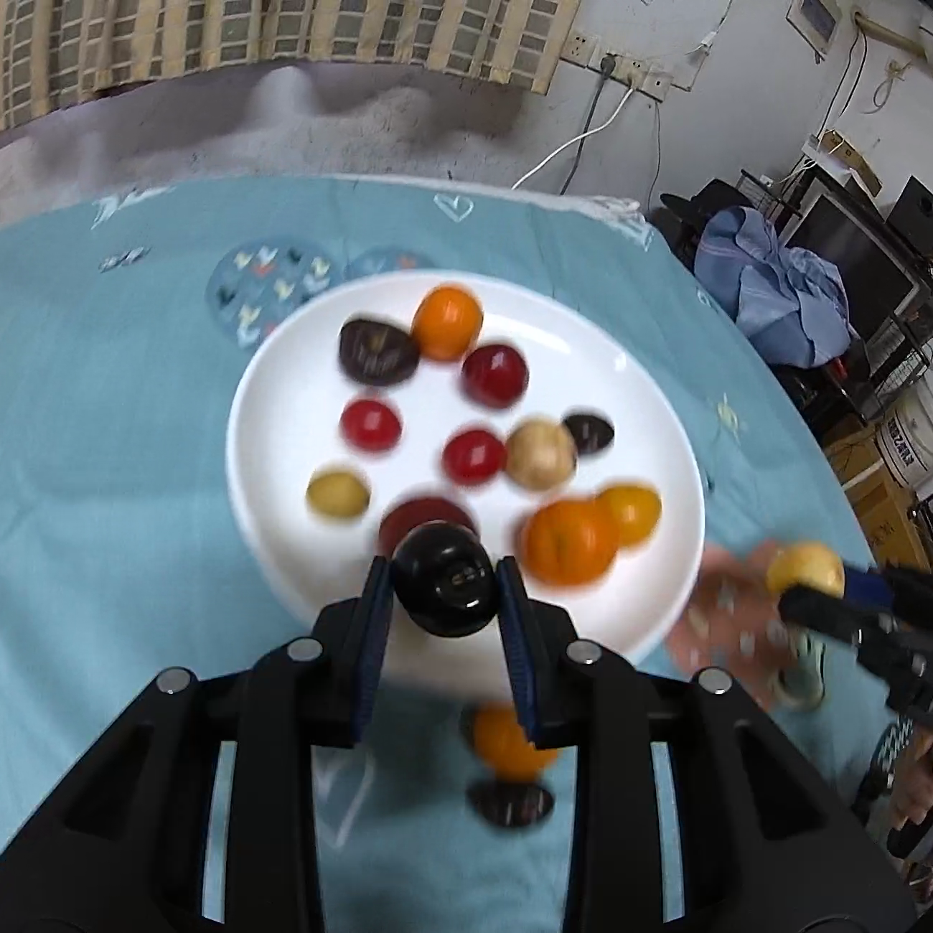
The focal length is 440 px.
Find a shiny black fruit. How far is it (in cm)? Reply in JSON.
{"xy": [443, 585], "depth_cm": 10.6}
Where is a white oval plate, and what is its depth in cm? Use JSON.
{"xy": [270, 402], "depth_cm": 20.6}
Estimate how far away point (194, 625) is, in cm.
15.8
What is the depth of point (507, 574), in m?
0.110
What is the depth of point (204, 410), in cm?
21.4
